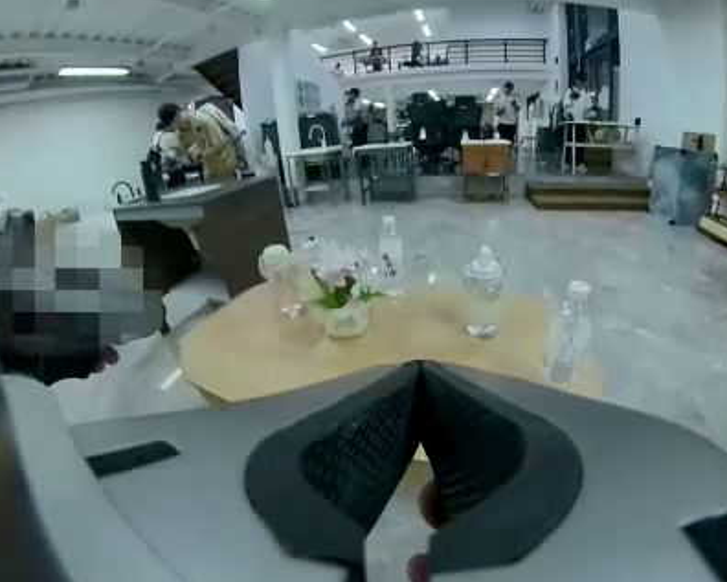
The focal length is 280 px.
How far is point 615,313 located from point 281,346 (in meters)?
1.494

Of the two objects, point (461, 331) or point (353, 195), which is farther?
point (353, 195)

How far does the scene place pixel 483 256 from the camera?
52.1 cm

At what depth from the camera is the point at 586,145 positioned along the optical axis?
2.606 metres

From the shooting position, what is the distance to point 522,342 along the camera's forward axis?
0.546 meters

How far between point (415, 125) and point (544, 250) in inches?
105.37

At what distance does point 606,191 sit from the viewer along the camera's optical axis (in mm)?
2315

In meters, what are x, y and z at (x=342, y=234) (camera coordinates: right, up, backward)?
(-0.211, 0.536, -2.650)

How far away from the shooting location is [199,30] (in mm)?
2623

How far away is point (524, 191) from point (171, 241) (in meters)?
3.739

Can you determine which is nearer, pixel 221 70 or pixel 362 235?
pixel 362 235

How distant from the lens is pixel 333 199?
3.800m

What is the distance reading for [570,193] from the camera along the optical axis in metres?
2.498

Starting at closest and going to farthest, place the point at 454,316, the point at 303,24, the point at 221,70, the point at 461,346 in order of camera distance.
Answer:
the point at 461,346 < the point at 454,316 < the point at 303,24 < the point at 221,70

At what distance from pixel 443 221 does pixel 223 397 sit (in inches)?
97.58

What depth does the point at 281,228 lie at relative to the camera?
136.8 centimetres

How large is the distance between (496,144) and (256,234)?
2752 mm

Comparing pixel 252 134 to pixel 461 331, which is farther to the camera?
pixel 252 134

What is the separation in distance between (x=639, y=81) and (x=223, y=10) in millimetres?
5611

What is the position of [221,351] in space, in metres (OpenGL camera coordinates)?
(-0.353, -0.157, -0.693)

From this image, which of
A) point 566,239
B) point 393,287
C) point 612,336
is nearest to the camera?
point 393,287

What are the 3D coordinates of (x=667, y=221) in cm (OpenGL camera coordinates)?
(304.1, 54.8, -172.4)

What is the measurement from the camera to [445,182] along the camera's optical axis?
131.17 inches
